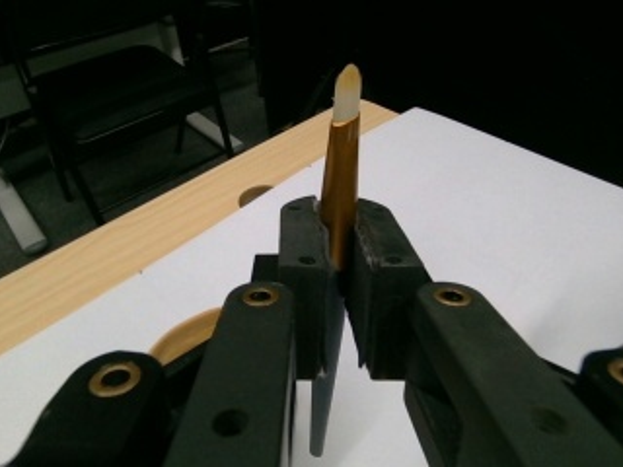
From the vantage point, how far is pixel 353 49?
1307 mm

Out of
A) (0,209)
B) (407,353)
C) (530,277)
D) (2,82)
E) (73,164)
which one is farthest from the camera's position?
(0,209)

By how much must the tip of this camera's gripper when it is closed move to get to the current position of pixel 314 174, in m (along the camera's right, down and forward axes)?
(-0.005, -0.064, 0.330)

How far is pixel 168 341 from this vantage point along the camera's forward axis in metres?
0.224

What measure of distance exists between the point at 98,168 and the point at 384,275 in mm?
1667

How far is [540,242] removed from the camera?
37.5 cm

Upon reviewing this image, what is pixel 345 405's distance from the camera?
272mm

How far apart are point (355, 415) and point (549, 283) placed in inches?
7.72

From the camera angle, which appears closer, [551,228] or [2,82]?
[551,228]

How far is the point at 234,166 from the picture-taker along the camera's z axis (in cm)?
49.5

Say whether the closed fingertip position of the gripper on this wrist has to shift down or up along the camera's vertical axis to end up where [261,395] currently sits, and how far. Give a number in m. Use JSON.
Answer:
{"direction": "down", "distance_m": 0.018}

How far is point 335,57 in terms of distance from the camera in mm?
1388

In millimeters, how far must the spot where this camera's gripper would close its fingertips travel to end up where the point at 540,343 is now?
259

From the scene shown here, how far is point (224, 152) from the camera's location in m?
1.253

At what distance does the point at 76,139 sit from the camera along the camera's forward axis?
951mm

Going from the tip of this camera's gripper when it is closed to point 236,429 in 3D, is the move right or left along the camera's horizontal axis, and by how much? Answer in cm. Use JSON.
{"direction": "left", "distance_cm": 1.7}

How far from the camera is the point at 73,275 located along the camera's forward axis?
1.235 feet

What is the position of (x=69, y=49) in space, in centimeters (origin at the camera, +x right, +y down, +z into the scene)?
(-79.3, -60.2, 135.7)

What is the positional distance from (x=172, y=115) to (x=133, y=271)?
2.622 feet

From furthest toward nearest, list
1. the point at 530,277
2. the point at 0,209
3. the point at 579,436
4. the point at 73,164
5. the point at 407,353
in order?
the point at 0,209
the point at 73,164
the point at 530,277
the point at 407,353
the point at 579,436

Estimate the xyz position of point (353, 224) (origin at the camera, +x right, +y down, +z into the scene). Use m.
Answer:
(0.010, -0.002, 0.100)

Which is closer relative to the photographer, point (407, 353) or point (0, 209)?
point (407, 353)

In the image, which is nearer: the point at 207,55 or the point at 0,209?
the point at 207,55

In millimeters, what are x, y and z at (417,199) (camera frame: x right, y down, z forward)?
(104, -34, 417)

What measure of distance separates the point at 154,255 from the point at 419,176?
0.276 metres

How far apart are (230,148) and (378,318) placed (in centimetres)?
123.0
